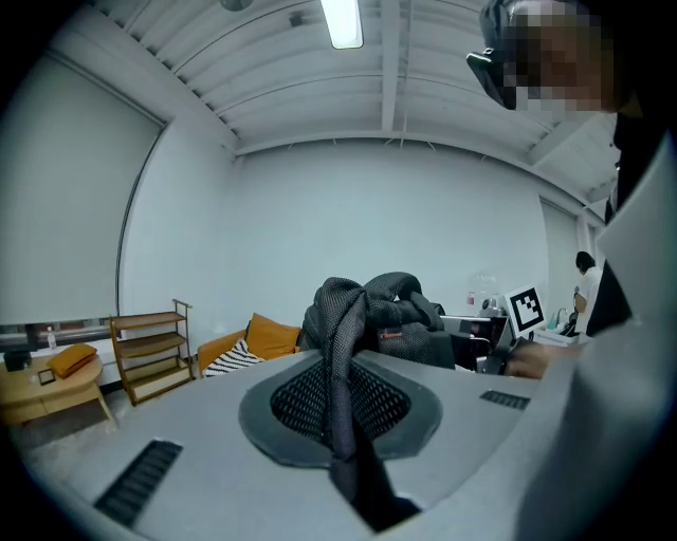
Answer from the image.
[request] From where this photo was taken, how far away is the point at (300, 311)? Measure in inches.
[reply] ~57.5 inches
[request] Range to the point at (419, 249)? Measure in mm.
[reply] ~1328 millimetres
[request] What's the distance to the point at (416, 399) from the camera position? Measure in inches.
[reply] ~2.2 inches
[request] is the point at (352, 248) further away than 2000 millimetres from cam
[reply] No
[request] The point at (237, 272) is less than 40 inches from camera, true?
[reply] No
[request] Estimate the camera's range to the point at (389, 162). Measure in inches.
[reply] ~56.3 inches
